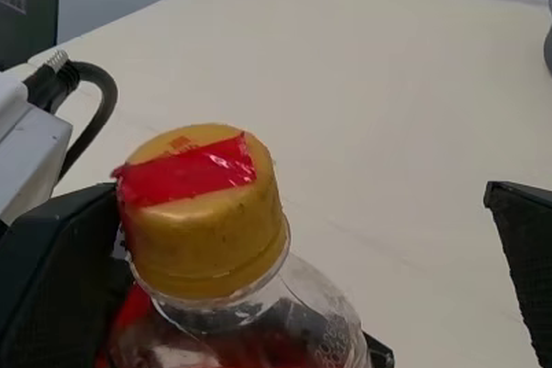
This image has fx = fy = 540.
Locate the bottle in 3D relative to the camera. Output x, y, z in inches, where the axes are x right, y forward, z up. Answer: (-0.1, 4.3, -1.6)
